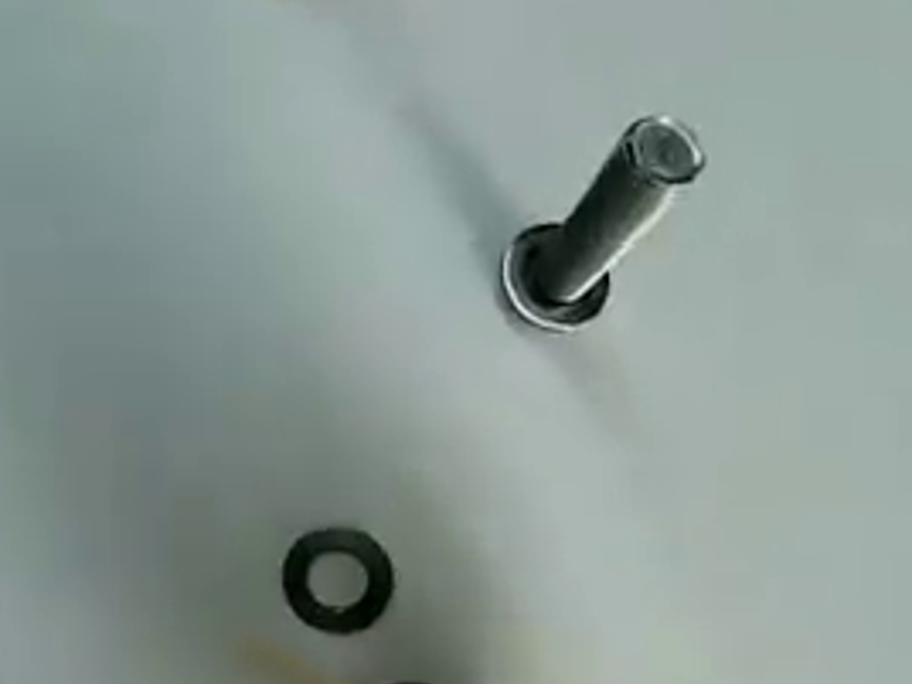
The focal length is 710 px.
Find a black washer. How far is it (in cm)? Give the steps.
Position in the image: (335, 542)
Opposite edges: (284, 580), (393, 580)
Apparent size = 393 - 284 = 109 px
Physical size ≈ 2.0 cm
Depth = focal length × physical size / apparent size = 710 × 2.0 / 109 = 13.0 cm
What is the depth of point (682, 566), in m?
0.13
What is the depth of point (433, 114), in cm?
13.8
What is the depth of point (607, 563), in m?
0.13
